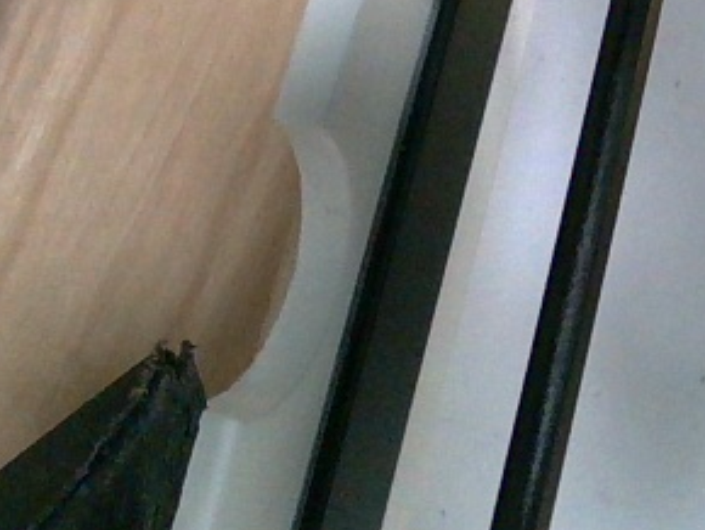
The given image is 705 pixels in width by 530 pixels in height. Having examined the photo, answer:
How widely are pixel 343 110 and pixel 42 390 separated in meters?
0.128

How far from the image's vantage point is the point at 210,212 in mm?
230

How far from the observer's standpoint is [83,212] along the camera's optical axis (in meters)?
0.241

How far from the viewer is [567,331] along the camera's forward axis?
0.466 feet

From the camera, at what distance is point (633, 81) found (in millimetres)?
145

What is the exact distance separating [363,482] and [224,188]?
97mm

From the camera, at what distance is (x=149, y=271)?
9.15 inches

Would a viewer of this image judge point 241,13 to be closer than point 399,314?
No

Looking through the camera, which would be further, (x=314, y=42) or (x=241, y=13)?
(x=241, y=13)

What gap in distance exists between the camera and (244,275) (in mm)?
224

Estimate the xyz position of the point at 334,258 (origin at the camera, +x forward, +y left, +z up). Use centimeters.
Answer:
(14.5, 0.2, 0.1)

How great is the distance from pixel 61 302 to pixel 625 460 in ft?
0.561

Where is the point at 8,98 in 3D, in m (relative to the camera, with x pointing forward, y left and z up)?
(0.255, 0.086, 0.043)

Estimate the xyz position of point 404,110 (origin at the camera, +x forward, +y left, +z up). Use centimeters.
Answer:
(15.3, -0.8, 2.5)

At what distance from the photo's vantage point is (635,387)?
301 millimetres

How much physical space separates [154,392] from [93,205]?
15.3 cm

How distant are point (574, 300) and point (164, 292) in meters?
0.116

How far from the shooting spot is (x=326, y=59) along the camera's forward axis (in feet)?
0.451

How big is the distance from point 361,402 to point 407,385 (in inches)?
0.40

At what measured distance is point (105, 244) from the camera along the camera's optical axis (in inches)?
9.35
